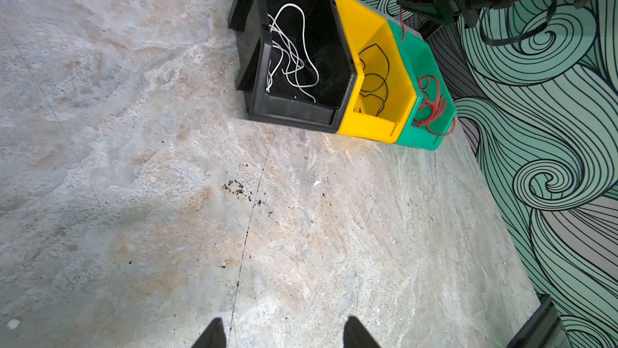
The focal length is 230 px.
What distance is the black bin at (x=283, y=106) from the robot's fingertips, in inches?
8.2in
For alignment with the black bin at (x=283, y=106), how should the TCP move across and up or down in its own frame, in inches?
0.1in right, 2.1in up
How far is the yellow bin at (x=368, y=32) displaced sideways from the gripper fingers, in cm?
14.1cm right
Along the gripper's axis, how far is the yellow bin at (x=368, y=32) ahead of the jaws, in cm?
37.9cm
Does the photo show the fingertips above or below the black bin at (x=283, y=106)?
below
